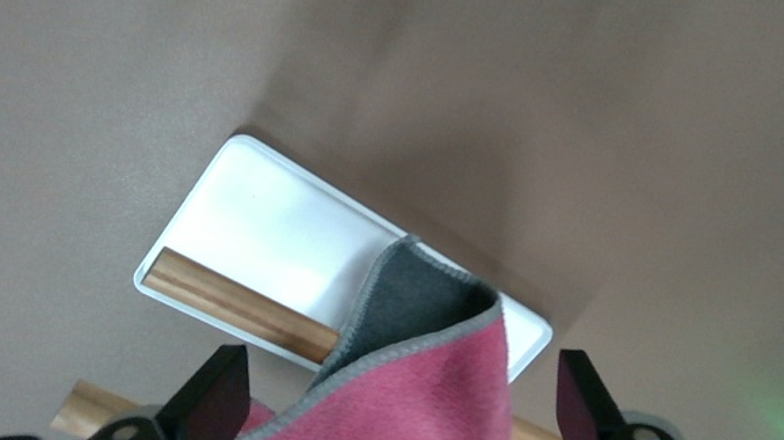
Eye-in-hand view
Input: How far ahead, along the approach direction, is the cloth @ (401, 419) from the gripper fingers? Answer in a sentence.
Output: It's 1.0 inches.
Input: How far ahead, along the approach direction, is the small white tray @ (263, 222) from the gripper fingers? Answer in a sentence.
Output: It's 4.9 inches.
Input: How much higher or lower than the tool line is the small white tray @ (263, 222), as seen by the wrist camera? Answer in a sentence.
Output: The small white tray @ (263, 222) is 1.1 inches up.
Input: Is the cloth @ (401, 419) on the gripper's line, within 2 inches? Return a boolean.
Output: True
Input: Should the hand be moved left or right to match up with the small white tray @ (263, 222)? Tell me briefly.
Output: left
